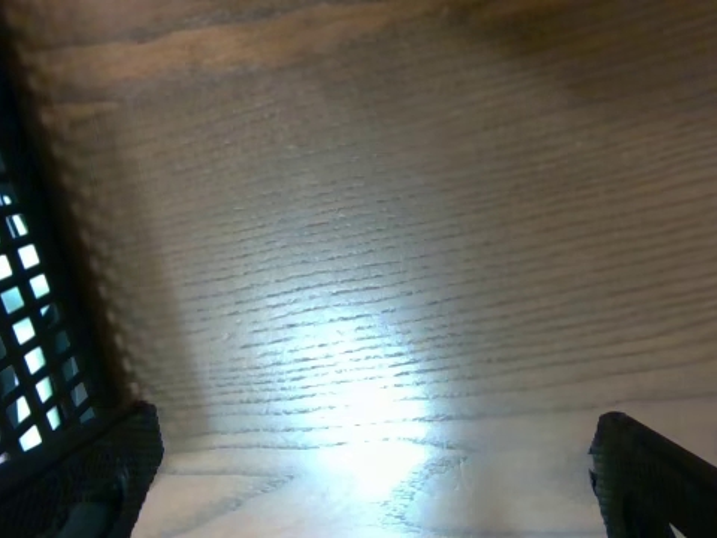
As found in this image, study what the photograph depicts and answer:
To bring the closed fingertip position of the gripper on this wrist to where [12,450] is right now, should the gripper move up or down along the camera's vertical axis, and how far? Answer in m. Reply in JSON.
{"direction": "down", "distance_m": 0.027}

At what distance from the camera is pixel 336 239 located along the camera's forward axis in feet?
0.653

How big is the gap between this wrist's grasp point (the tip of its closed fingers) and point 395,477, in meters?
0.153

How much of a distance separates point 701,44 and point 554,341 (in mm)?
121

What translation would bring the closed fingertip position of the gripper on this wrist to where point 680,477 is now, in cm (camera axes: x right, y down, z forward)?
(4.4, -0.4, -2.7)

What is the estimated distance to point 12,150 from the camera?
18.7 centimetres

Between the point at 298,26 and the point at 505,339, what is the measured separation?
5.84 inches

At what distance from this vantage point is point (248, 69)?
18.2 centimetres

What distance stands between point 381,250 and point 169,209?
9.0 centimetres

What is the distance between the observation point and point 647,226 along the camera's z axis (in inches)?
7.23

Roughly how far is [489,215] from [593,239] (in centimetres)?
4.2

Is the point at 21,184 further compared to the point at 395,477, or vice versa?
the point at 395,477

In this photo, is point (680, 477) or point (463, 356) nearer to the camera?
point (680, 477)

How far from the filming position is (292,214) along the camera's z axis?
0.198 meters

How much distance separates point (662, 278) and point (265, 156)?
0.165m

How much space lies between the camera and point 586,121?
17.4 cm

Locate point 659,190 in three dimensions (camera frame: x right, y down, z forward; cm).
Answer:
(11.4, -3.0, 17.9)

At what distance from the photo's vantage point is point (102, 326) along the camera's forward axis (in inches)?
8.76

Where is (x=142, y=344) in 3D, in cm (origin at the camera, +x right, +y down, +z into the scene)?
(-9.9, 3.5, 22.4)

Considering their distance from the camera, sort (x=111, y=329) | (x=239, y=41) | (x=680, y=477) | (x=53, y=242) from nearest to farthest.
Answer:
1. (x=680, y=477)
2. (x=239, y=41)
3. (x=53, y=242)
4. (x=111, y=329)

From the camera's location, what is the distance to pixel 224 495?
9.73 inches

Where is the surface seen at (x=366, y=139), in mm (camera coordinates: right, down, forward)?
(3, -49, 185)

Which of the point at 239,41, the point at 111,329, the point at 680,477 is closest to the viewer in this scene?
the point at 680,477

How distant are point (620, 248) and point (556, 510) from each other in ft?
0.429

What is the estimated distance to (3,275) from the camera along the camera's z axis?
17.5 cm

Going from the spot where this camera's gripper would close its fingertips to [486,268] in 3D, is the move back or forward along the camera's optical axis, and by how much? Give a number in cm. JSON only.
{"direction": "forward", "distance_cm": 10.1}

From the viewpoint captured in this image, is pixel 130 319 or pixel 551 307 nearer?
pixel 551 307
